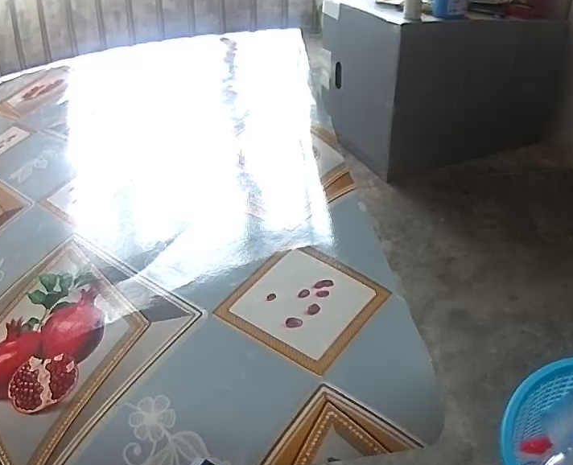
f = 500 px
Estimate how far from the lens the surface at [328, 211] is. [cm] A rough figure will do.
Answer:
Measured from the camera, the surface at [328, 211] is 30 cm away.
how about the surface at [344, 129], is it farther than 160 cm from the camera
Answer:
no
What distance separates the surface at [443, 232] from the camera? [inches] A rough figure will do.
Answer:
The surface at [443, 232] has a depth from the camera of 39 in.
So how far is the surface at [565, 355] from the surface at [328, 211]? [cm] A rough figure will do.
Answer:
The 3D distance between the surface at [565, 355] and the surface at [328, 211] comes to 63 cm.
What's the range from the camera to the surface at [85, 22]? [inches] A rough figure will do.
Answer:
The camera sees the surface at [85, 22] at a depth of 82 in.
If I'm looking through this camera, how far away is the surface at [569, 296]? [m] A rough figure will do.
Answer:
The surface at [569, 296] is at a depth of 0.81 m.
